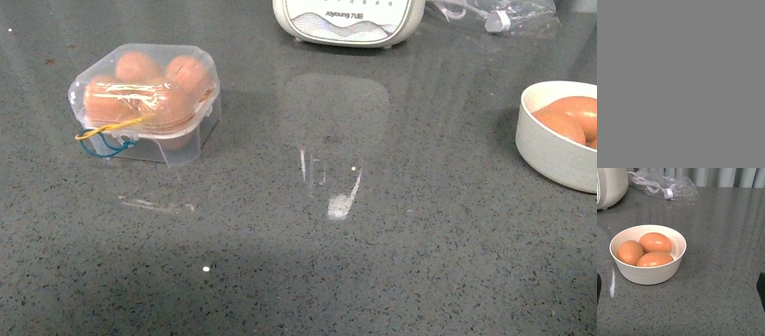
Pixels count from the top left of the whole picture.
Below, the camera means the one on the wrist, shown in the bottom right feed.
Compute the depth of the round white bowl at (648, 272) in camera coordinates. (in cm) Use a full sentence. From the lens, the round white bowl at (648, 272) is about 26.4 cm away.
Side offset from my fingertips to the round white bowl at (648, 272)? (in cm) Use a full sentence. The lateral move that lines the hand up with the round white bowl at (648, 272) is 2.4 cm left.
